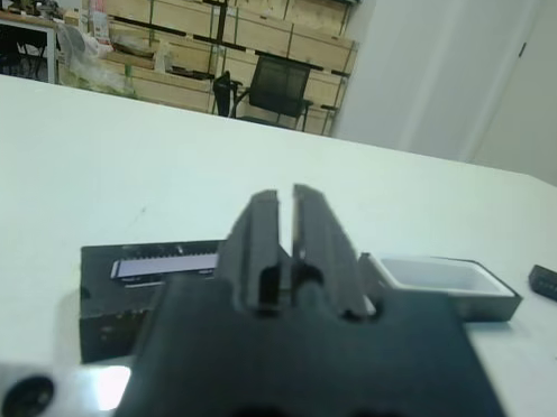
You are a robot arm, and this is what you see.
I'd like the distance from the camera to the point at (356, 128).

Roughly 212 centimetres.

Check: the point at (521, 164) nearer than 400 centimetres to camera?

Yes.

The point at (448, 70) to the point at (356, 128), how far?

Roughly 68 centimetres.

